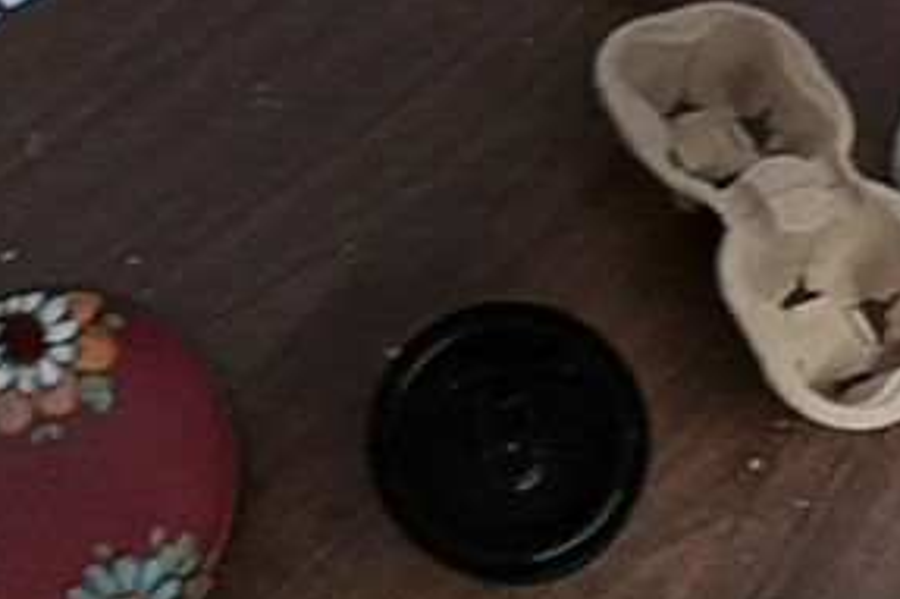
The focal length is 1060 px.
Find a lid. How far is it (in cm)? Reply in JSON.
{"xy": [509, 412], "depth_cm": 34.2}
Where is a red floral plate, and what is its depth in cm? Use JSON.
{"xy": [48, 465], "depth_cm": 36.2}
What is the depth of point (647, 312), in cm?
44.3
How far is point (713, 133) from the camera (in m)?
0.500
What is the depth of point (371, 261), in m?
0.442
